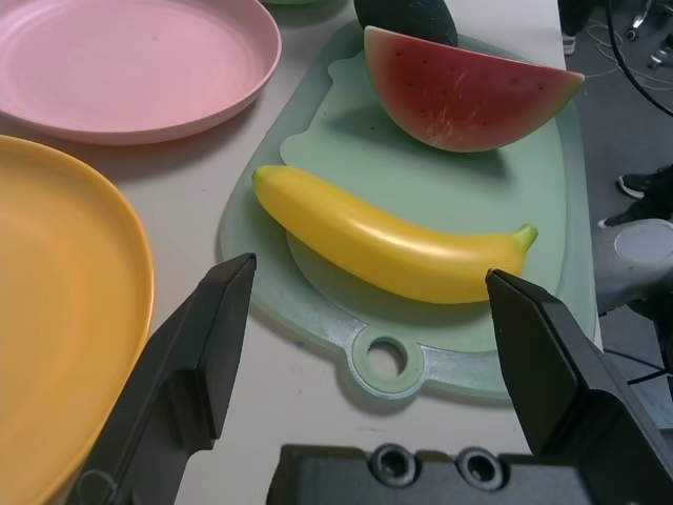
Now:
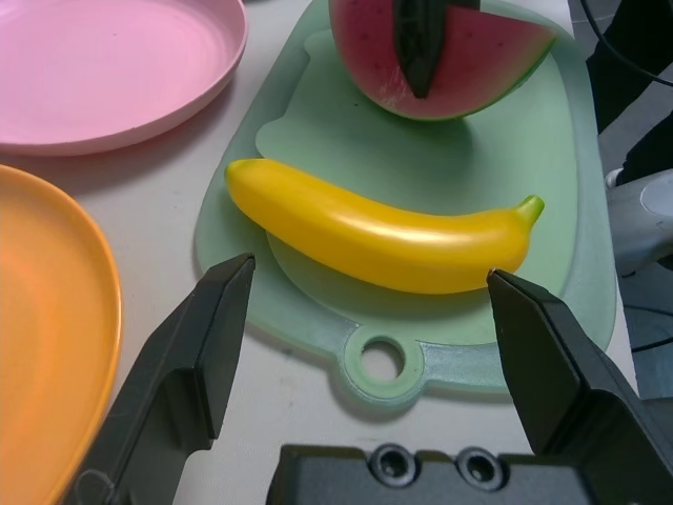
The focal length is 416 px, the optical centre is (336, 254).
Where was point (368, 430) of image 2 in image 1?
[370, 422]
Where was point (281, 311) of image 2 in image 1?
[296, 306]
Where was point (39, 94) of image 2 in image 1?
[79, 86]
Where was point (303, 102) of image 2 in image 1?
[324, 121]
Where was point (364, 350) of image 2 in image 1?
[370, 349]
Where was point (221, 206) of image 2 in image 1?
[246, 206]
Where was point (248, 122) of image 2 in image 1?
[273, 133]
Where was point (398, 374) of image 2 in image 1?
[399, 372]
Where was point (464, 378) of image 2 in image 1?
[459, 380]
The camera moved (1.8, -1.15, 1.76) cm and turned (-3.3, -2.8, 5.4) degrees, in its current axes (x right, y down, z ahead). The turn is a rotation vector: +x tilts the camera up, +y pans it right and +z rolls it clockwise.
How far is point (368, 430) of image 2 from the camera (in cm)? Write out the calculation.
Match in image 1: (370, 422)
Lens distortion: small
With the camera's turn undone = (370, 422) rotated by (3.3, 2.8, -5.4) degrees = (404, 391)
Shift in y = 391 - 430 = -39 px
Pixels from centre = 391 - 254 = 137 px
Depth = (focal length × move down - pixels from centre × move ahead) / shift = (416 × (-1.15) - 137 × 1.76) / (-39) = (-478.4 - 241.12) / (-39) = -719.52 / (-39) = 18.4 cm
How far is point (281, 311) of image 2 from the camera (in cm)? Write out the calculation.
Match in image 1: (296, 306)
Lens distortion: small
With the camera's turn undone = (296, 306) rotated by (3.3, 2.8, -5.4) degrees = (320, 284)
Shift in x = 320 - 281 = 39 px
Pixels from centre = 320 - 336 = -16 px
Depth = (focal length × move right - pixels from centre × move ahead) / shift = (416 × 1.8 - (-16) × 1.76) / 39 = (748.8 - (-28.16)) / 39 = 776.96 / 39 = 19.9 cm
